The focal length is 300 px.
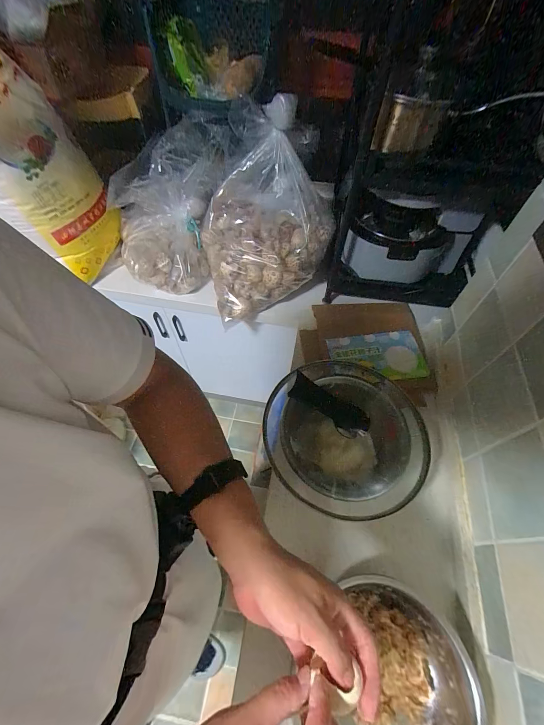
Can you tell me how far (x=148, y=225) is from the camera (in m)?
0.907

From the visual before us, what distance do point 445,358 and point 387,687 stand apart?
633 millimetres

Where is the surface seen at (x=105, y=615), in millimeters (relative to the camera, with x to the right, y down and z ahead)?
(-137, 208, 250)

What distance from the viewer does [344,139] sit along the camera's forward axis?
78.0 centimetres

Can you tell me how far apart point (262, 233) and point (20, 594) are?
783 millimetres

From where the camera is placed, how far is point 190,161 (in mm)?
880

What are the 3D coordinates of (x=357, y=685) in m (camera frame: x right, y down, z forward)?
(0.074, 0.279, 0.264)

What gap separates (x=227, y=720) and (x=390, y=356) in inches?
28.42

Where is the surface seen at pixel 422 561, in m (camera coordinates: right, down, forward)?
(0.284, 0.377, 0.577)

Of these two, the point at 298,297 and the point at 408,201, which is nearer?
the point at 408,201

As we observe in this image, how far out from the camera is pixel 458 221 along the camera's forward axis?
75.0 cm

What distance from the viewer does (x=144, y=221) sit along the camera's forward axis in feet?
2.997

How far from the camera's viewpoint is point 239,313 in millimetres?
850

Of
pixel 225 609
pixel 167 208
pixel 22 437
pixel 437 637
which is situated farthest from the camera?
pixel 225 609

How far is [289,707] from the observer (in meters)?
0.255

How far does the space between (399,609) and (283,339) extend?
2.761 ft

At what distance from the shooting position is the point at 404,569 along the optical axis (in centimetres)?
57.3

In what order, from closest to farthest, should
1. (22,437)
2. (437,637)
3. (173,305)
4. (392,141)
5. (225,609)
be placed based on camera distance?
(22,437), (437,637), (392,141), (173,305), (225,609)

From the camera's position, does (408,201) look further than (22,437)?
Yes

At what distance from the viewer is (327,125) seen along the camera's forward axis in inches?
29.84

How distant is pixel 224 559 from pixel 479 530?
49.7cm

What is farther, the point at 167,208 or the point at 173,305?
the point at 173,305

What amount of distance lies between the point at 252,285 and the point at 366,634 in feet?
2.363
